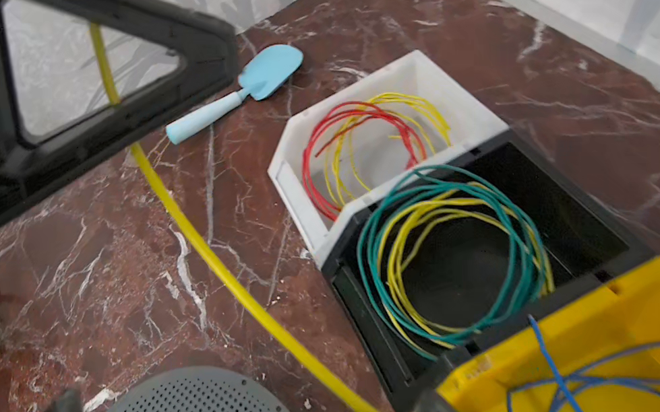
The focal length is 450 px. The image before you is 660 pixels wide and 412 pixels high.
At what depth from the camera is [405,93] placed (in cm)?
45.8

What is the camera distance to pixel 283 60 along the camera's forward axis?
0.59 meters

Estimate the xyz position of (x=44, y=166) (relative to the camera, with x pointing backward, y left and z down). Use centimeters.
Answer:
(-9.7, 6.8, -0.8)

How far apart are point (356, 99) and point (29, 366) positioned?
0.42 meters

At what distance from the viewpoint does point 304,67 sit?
0.59 meters

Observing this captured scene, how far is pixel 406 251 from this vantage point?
16.32 inches

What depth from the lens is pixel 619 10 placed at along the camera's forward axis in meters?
0.52

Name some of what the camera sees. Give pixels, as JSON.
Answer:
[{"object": "cable", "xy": [203, 248]}]

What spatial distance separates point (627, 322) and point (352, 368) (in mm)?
185

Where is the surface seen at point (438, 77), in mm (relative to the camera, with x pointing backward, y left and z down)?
(-434, -95, -113)

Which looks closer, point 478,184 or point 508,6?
point 478,184

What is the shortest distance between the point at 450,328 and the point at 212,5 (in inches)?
22.11

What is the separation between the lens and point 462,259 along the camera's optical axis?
421mm

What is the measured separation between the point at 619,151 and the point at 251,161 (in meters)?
0.35

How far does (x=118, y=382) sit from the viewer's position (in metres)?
0.41

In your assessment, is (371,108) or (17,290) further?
(17,290)

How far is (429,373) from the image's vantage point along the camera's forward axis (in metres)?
0.32

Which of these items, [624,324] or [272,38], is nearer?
[624,324]
